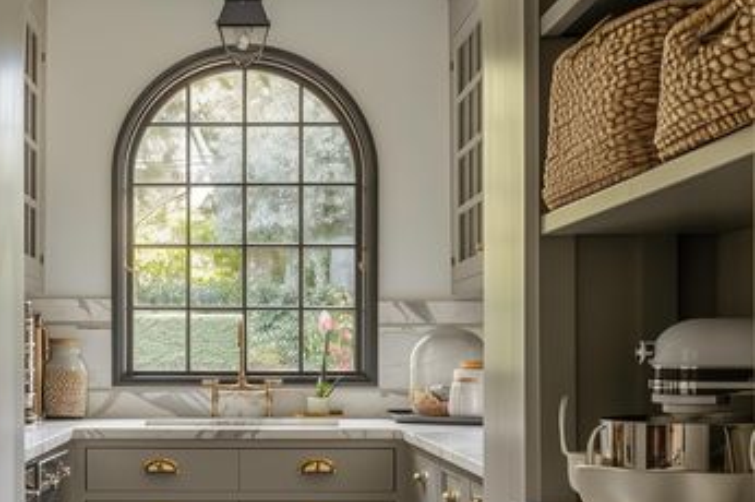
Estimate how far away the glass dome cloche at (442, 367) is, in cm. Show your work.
Opposite edges: (444, 324), (444, 414)
True span: about 35.6 cm
Span in the image = 414 - 324 = 90 px
Focal length: about 1170 px
Depth = focal length * true span / span in the image = 1170 * 35.6 / 90 = 462.8 cm
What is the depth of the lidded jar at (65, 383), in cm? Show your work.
Opposite edges: (67, 338), (65, 419)
True span: about 32.2 cm
Span in the image = sqrt((67 - 65)^2 + (419 - 338)^2) = 81 px
Depth = focal length * true span / span in the image = 1170 * 32.2 / 81 = 465.1 cm
